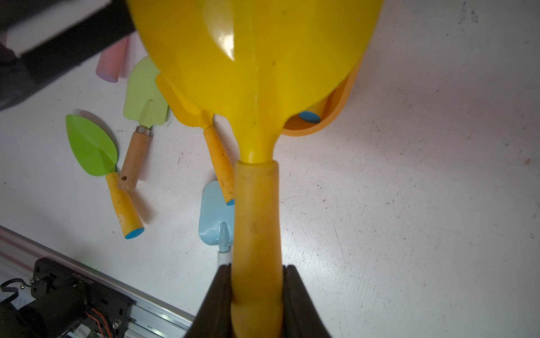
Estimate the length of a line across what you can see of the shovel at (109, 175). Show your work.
Actual size ≈ 20.8 cm
Opposite edges: (72, 114), (143, 230)
Size in pixels = √((143 − 72)² + (230 − 114)²) = 136 px
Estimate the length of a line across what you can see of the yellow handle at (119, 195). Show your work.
Actual size ≈ 10.1 cm
Opposite edges: (110, 173), (136, 236)
Size in pixels = √((136 − 110)² + (236 − 173)²) = 68 px
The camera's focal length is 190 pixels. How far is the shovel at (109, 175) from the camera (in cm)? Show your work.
Depth = focal length × actual size ÷ size in pixels = 190 × 20.8 ÷ 136 = 29.1 cm
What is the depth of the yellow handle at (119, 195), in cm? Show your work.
Depth = focal length × actual size ÷ size in pixels = 190 × 10.1 ÷ 68 = 28.2 cm
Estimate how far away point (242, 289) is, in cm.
6.6
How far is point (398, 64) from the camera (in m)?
0.229
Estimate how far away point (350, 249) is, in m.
0.249
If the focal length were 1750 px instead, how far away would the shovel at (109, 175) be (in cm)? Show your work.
Depth = focal length × actual size ÷ size in pixels = 1750 × 20.8 ÷ 136 = 267.6 cm
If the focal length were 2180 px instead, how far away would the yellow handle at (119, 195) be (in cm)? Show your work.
Depth = focal length × actual size ÷ size in pixels = 2180 × 10.1 ÷ 68 = 323.8 cm
